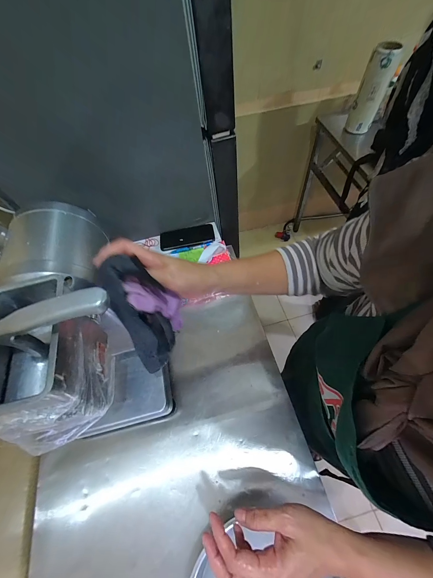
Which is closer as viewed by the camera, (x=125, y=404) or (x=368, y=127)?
(x=125, y=404)

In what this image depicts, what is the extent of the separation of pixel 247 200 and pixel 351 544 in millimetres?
1815

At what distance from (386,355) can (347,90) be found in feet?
4.72

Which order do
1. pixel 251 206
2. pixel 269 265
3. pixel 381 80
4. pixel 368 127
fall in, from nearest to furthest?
pixel 269 265 → pixel 381 80 → pixel 368 127 → pixel 251 206

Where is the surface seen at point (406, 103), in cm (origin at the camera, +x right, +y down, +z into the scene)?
(43.8, -42.7, 56.0)

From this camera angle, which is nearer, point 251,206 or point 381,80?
point 381,80

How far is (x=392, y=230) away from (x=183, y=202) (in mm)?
625

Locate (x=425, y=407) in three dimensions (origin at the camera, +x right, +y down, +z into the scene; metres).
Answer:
(0.160, 0.091, 0.181)

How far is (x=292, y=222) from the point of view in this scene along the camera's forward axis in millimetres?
1713

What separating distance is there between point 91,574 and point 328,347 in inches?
23.32

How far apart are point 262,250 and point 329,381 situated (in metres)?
1.36

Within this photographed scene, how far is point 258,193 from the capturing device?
5.818 ft

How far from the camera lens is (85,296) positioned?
236 mm

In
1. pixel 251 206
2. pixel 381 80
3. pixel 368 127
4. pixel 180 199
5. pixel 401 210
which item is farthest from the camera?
pixel 251 206

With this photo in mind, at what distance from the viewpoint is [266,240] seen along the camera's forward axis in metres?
1.66

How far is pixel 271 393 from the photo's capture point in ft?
1.83

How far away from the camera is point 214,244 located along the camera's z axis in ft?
2.12

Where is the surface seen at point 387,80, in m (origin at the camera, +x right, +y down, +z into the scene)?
(0.652, -0.798, 0.932)

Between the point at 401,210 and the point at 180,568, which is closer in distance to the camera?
the point at 401,210

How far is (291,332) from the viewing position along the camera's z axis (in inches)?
54.11

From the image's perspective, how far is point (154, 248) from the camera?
2.356 ft

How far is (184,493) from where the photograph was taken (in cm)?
48.0

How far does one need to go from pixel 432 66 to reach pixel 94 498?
3.653 feet
